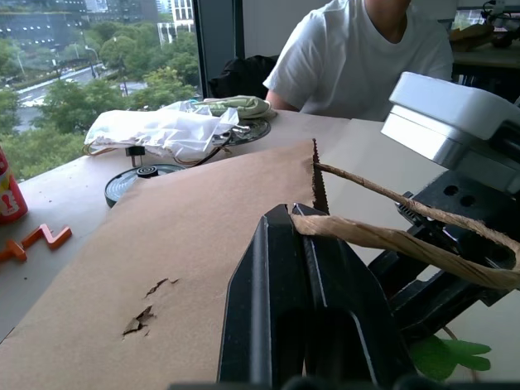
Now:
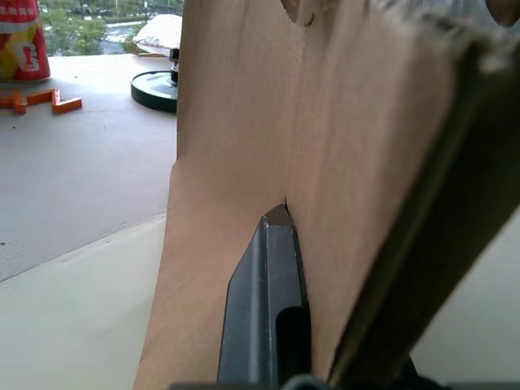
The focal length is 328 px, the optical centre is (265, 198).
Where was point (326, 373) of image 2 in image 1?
out of view
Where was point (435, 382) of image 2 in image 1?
on the gripper
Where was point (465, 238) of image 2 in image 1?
on the gripper
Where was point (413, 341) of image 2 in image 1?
on the gripper
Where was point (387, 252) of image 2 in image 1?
on the gripper
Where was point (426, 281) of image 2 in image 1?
on the gripper
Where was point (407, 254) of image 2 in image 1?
on the gripper
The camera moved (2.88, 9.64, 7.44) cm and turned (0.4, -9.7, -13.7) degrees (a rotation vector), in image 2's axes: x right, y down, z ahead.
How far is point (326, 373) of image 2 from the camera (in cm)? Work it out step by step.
Match in image 1: out of view, so can't triangulate
Depth ~ 7.5 cm
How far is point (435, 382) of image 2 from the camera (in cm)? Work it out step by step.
Match in image 1: it moves with the camera, so can't triangulate
Depth ~ 5.5 cm
